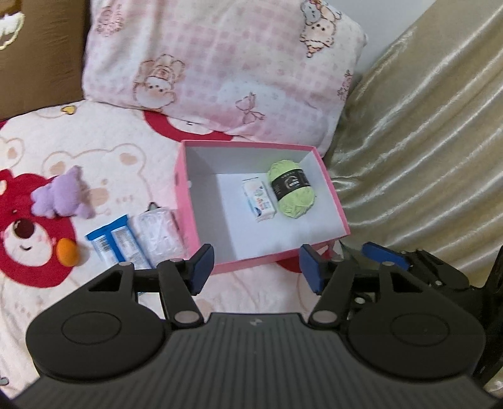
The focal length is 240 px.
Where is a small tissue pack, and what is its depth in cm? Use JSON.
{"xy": [258, 202], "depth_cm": 46.8}
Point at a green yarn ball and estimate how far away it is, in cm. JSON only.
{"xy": [291, 188], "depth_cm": 46.2}
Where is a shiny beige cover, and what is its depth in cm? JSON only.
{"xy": [424, 142], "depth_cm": 57.3}
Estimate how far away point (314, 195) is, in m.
0.478
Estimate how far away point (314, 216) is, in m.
0.503
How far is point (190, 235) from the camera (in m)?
0.324
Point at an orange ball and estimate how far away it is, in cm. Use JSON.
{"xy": [68, 252], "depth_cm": 27.0}
